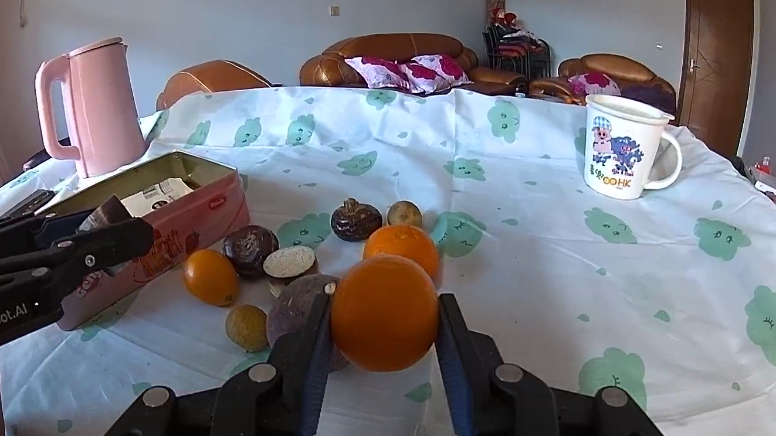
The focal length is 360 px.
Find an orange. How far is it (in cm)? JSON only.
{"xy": [385, 306], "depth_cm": 10.1}
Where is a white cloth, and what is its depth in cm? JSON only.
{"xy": [658, 293], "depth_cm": 19.6}
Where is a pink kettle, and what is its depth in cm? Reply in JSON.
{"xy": [101, 115], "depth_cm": 43.0}
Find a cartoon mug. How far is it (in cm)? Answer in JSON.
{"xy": [626, 131], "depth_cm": 28.9}
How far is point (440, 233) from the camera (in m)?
0.27
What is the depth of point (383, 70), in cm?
256.6
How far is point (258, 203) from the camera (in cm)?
33.6
